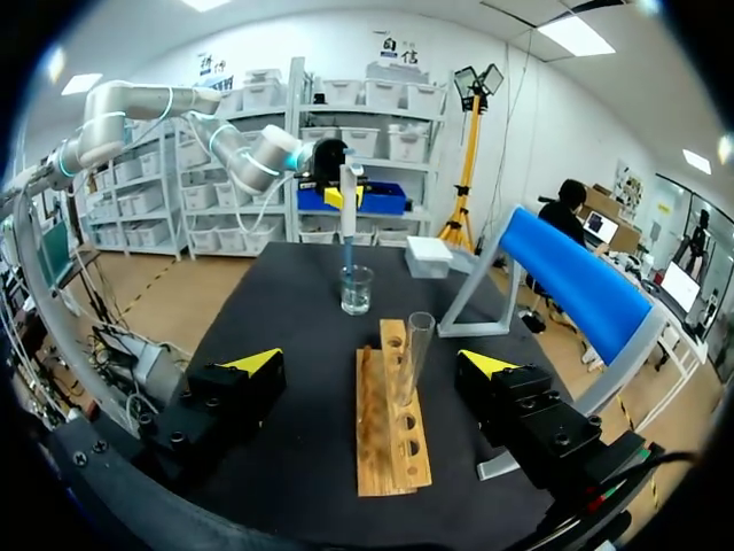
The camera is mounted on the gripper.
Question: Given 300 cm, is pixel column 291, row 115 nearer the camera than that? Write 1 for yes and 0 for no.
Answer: 1

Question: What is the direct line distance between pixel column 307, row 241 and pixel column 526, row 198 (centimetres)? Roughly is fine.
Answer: approximately 246 cm

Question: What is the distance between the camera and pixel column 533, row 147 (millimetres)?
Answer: approximately 2044 mm

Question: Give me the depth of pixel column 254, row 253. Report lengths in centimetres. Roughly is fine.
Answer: approximately 200 cm

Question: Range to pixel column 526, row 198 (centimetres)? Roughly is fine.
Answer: approximately 233 cm

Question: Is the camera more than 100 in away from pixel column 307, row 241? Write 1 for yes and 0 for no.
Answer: 0

